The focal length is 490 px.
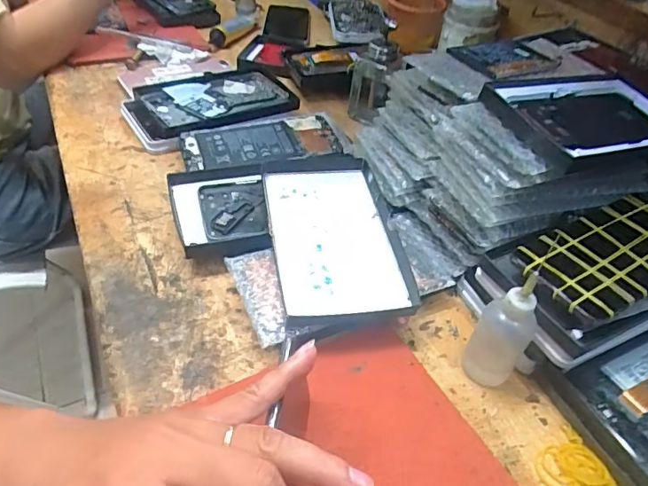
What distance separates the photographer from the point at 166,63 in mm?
687

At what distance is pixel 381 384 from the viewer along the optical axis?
14.03 inches

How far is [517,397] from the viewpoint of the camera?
0.364m

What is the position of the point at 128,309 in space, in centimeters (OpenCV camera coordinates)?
(-15.3, 5.3, 39.1)

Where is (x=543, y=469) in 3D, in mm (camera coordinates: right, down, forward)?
(146, 151, 325)

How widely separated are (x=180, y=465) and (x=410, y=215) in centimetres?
31.7

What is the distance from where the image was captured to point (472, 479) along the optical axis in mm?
313

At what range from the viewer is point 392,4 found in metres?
0.706

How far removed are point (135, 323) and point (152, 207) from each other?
0.137 meters

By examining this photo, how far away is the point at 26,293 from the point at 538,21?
129.3 cm

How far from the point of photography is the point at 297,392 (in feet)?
1.130

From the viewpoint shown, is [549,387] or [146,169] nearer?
[549,387]

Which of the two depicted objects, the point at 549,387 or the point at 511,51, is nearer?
the point at 549,387

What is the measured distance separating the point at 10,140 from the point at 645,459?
2.736 feet

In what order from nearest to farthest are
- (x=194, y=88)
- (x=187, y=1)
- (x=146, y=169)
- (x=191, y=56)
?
(x=146, y=169) < (x=194, y=88) < (x=191, y=56) < (x=187, y=1)

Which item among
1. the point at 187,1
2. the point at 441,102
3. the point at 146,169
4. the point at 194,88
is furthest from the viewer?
the point at 187,1

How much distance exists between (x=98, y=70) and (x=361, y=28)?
0.403m

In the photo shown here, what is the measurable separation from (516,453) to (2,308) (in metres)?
1.343

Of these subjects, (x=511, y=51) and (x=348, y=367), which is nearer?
(x=348, y=367)

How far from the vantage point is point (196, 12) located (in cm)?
75.1

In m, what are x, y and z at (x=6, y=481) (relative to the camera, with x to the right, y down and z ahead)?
(-0.139, 0.104, 0.220)

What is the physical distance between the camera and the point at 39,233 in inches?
28.91

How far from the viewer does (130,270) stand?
419 mm
